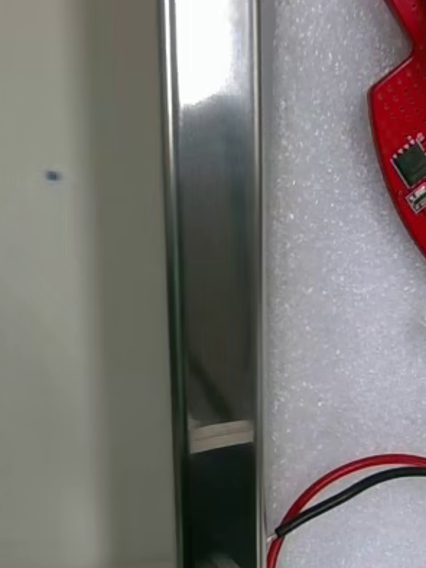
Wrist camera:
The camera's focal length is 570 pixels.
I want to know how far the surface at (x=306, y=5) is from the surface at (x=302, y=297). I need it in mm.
approx 69 mm
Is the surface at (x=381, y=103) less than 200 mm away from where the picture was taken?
yes
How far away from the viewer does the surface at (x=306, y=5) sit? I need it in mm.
141 mm.
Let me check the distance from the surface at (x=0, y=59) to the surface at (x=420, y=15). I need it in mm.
Around 98 mm.
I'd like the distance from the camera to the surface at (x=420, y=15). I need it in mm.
Close to 140 mm.
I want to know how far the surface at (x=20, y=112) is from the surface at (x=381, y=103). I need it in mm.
About 85 mm, straight-line.
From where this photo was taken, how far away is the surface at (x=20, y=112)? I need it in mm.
137 mm from the camera.
